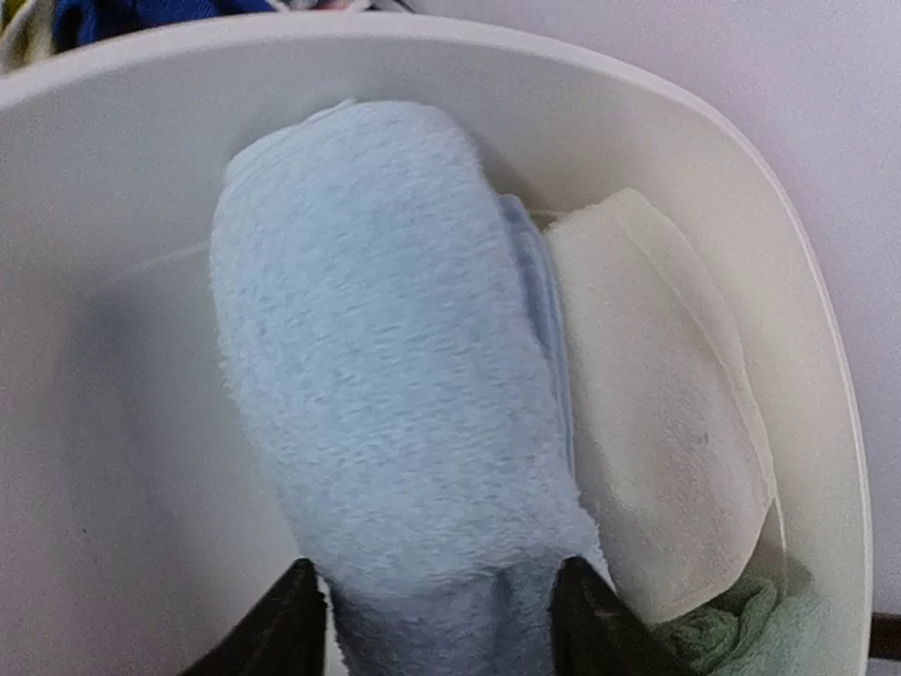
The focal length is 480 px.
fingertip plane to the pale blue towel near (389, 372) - 0.9 cm.
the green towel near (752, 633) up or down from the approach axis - Down.
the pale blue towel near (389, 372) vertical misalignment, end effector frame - 4.7 cm up.
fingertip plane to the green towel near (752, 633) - 0.9 cm.
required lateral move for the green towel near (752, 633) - Right.
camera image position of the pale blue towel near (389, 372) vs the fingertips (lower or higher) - Higher.
